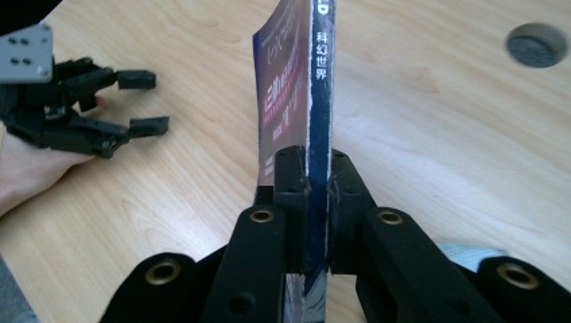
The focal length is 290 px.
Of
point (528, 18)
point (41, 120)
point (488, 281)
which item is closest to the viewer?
point (488, 281)

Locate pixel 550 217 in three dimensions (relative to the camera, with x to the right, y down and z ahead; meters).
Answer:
(0.212, 0.044, 0.231)

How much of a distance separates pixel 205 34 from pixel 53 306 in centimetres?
33.7

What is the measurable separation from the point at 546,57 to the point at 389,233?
31.7cm

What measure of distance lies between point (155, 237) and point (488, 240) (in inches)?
11.83

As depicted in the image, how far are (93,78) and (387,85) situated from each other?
297mm

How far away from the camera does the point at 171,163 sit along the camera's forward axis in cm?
31.3

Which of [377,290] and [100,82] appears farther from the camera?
[100,82]

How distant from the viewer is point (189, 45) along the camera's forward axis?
354 millimetres

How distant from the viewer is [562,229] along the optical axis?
0.227m

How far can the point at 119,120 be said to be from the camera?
1.128ft

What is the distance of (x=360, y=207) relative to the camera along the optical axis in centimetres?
7.9

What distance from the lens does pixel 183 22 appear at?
367mm

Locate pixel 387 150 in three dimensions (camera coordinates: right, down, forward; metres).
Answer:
(0.096, -0.011, 0.271)

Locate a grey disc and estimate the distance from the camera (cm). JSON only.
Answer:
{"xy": [535, 45], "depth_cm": 27.2}

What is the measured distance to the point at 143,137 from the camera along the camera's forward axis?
1.080ft

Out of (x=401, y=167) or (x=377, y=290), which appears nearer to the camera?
(x=377, y=290)

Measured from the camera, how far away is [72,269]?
0.300 metres
